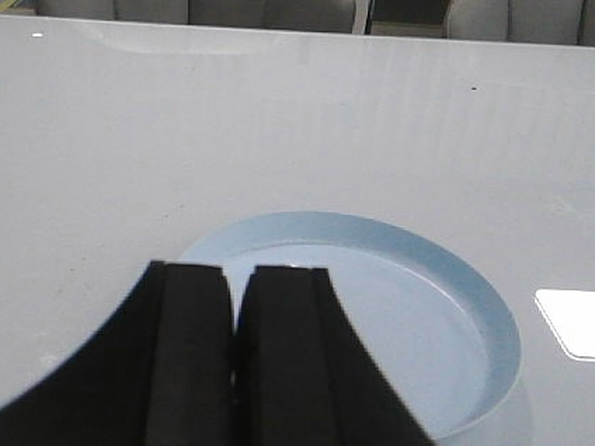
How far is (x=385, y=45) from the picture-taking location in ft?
2.81

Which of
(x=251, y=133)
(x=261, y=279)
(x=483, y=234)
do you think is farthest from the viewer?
(x=251, y=133)

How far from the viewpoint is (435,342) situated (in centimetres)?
38.7

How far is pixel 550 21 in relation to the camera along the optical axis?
3.536ft

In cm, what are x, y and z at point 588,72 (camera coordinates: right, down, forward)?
(33.9, -17.8, 83.0)

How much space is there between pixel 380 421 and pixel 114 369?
3.2 centimetres

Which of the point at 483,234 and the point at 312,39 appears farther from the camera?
the point at 312,39

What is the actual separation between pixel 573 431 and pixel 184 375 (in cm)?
30.3

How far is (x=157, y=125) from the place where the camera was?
0.59 m

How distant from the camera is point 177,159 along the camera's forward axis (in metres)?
0.54

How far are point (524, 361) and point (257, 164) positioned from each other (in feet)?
0.82

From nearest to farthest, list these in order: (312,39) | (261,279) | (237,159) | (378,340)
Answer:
(261,279) < (378,340) < (237,159) < (312,39)

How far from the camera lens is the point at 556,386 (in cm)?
36.8

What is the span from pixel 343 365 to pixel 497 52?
2.764 ft

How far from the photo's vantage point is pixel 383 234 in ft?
1.48

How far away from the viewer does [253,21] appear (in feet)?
3.63

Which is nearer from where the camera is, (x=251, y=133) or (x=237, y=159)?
(x=237, y=159)

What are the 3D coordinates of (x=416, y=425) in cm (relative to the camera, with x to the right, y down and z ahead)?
(1.3, 2.3, 8.3)

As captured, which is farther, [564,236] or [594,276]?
[564,236]

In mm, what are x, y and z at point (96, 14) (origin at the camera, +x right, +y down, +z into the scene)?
(-307, -318, 1012)

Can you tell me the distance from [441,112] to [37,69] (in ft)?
1.34

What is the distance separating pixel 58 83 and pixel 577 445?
0.53 metres

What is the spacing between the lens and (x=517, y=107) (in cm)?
70.8
